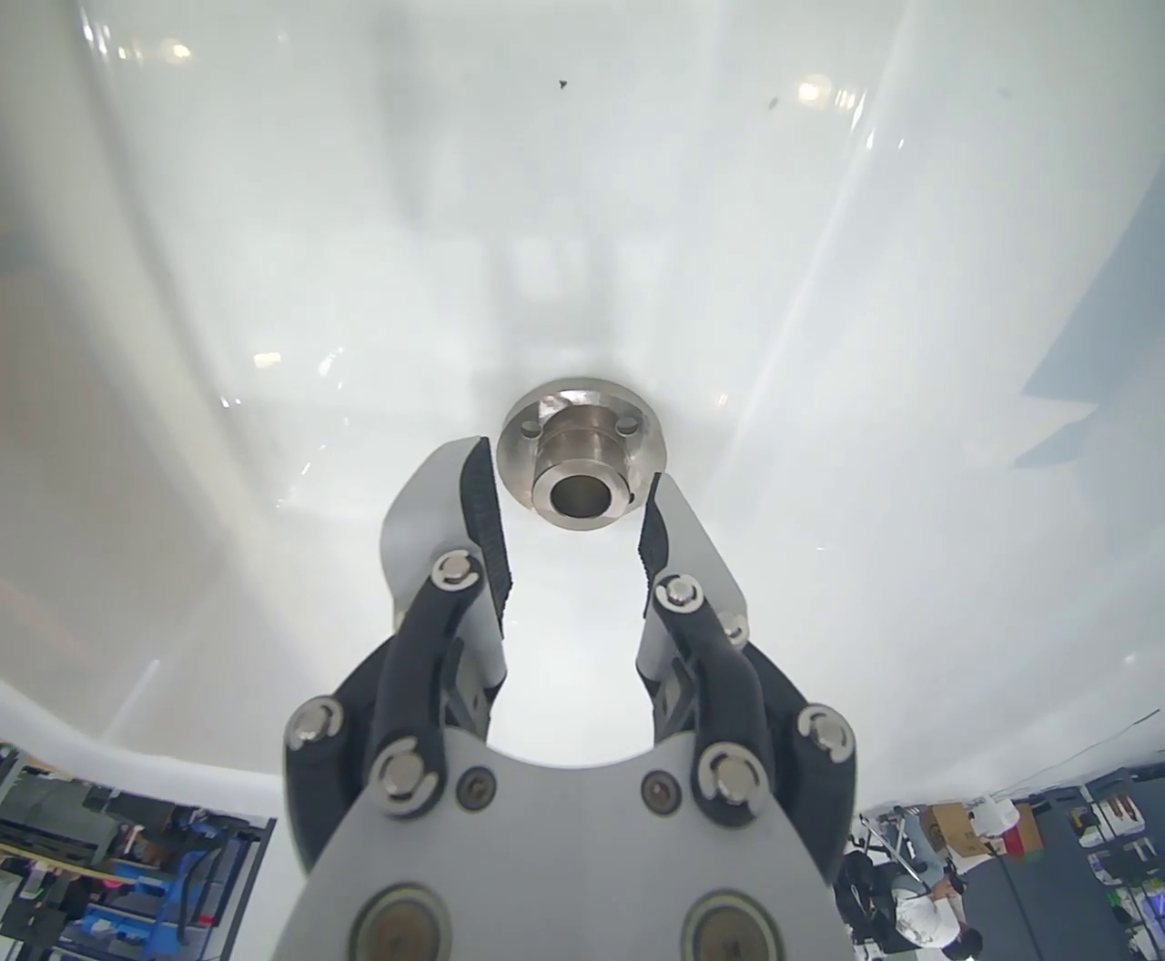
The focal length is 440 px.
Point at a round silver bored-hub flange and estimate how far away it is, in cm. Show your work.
Location: (580, 445)
Edge pixels: (541, 515), (620, 385)
Size in pixels = sqrt((620 - 541)**2 + (515 - 385)**2) = 152 px
True size ~ 4.5 cm
Depth = focal length * true size / size in pixels = 440 * 4.5 / 152 = 13.0 cm
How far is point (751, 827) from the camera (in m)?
0.055
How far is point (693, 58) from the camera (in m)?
0.084
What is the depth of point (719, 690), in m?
0.069
